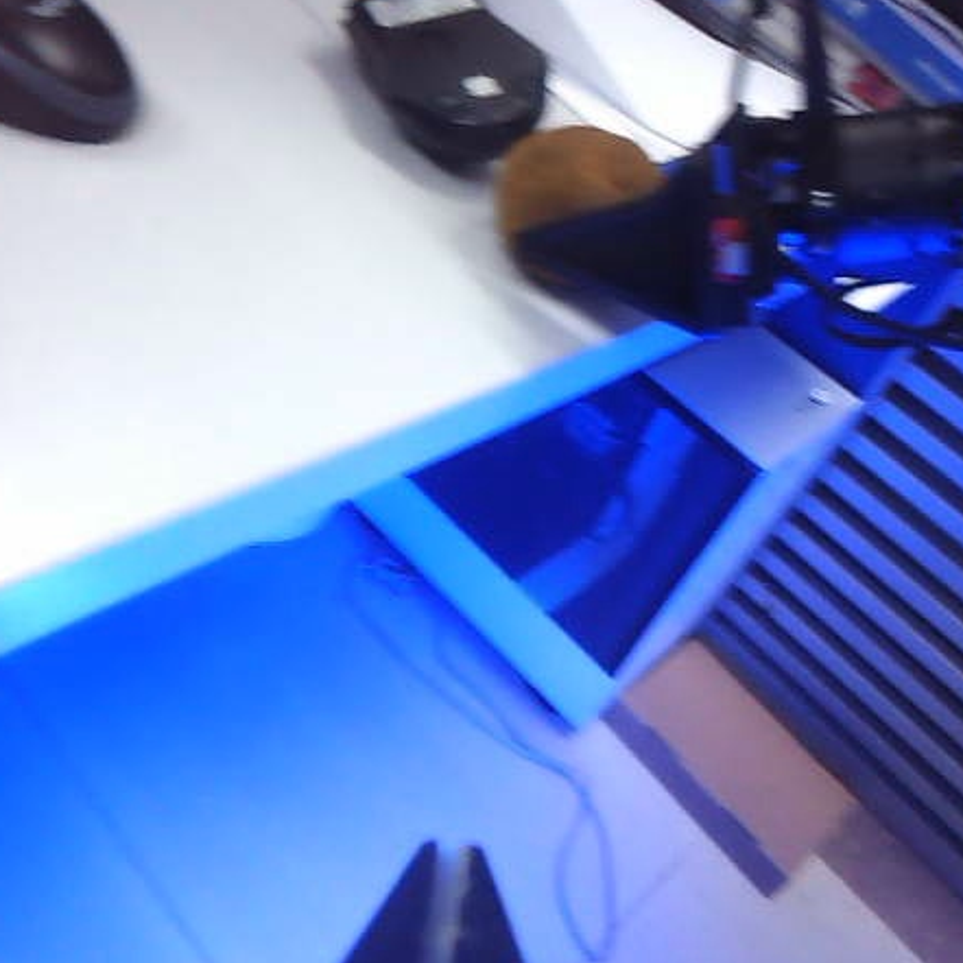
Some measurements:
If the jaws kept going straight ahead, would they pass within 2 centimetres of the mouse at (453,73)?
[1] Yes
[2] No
[2]

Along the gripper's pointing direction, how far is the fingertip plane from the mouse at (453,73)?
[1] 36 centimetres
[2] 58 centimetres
[1]

